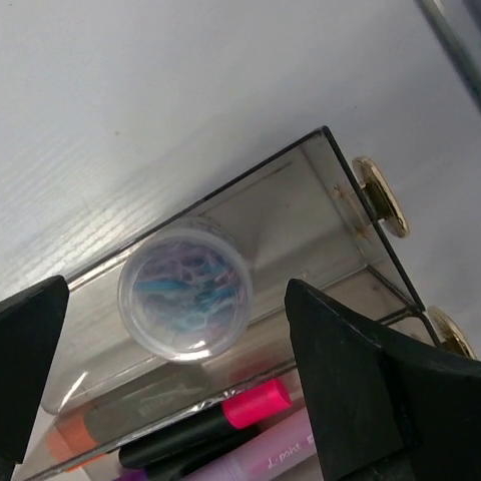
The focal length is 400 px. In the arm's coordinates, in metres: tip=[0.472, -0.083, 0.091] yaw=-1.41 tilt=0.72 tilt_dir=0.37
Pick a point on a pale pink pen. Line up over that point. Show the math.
Pale pink pen: at (281, 452)
Where the gripper would land: (188, 269)
Offset right in the image ≈ 0.045 m
Offset up in the image ≈ -0.109 m
Image right, in the arm's axes = (cos(yaw), sin(yaw)) = (cos(-1.41), sin(-1.41)) = (0.160, -0.987)
Image up, in the arm's axes = (-sin(yaw), cos(yaw)) = (0.987, 0.160)
Move = offset right × image right + offset up × image up = 0.045 × (0.160, -0.987) + (-0.109) × (0.987, 0.160) = (-0.100, -0.062) m
Target = tip + move = (0.472, -0.083) + (-0.100, -0.062) = (0.372, -0.145) m
Distance to move = √((-0.100)² + (-0.062)²) = 0.118 m
Lined up before the move (within 0.02 m)? 0.118 ≥ 0.02, so no
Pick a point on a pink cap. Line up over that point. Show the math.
Pink cap: at (256, 406)
Where the gripper would land: (188, 269)
Offset right in the image ≈ 0.030 m
Offset up in the image ≈ -0.083 m
Image right, in the arm's axes = (cos(yaw), sin(yaw)) = (cos(-1.41), sin(-1.41)) = (0.160, -0.987)
Image up, in the arm's axes = (-sin(yaw), cos(yaw)) = (0.987, 0.160)
Move = offset right × image right + offset up × image up = 0.030 × (0.160, -0.987) + (-0.083) × (0.987, 0.160) = (-0.077, -0.043) m
Target = tip + move = (0.472, -0.083) + (-0.077, -0.043) = (0.395, -0.126) m
Distance to move = √((-0.077)² + (-0.043)²) = 0.088 m
Lined up before the move (within 0.02 m)? 0.088 ≥ 0.02, so no
